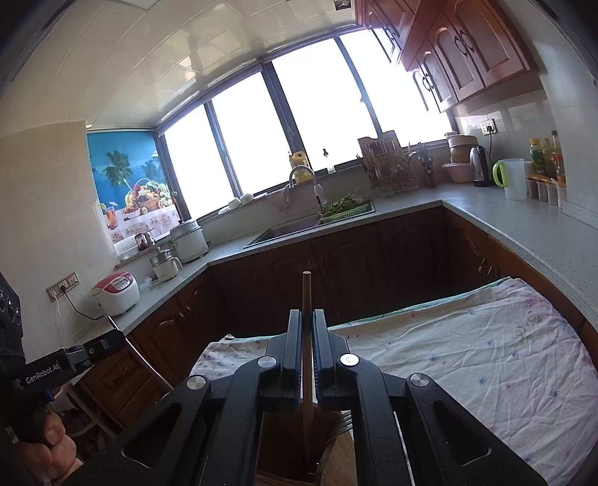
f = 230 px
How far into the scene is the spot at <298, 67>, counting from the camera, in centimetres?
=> 144 centimetres.
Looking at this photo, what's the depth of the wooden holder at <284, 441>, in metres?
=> 0.16 metres.
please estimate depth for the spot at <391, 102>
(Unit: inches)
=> 55 inches.
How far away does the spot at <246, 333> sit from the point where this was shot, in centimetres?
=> 156 centimetres.
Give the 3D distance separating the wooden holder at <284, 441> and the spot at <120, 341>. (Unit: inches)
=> 7 inches.
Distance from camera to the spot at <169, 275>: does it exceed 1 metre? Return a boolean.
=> True
